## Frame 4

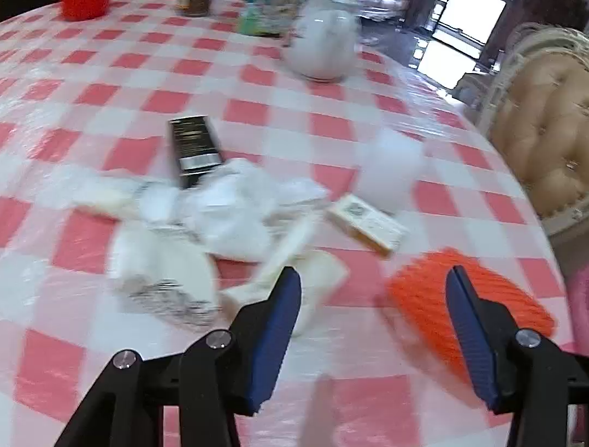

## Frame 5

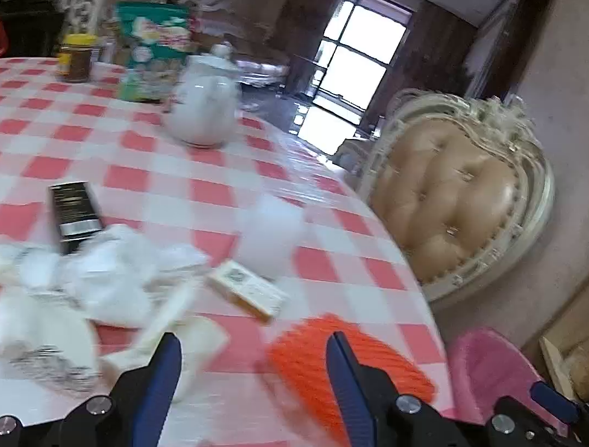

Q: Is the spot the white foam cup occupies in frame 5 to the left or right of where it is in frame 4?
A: left
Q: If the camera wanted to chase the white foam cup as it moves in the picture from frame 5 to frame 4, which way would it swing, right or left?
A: right
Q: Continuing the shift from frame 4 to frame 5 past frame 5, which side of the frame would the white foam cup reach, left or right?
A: left
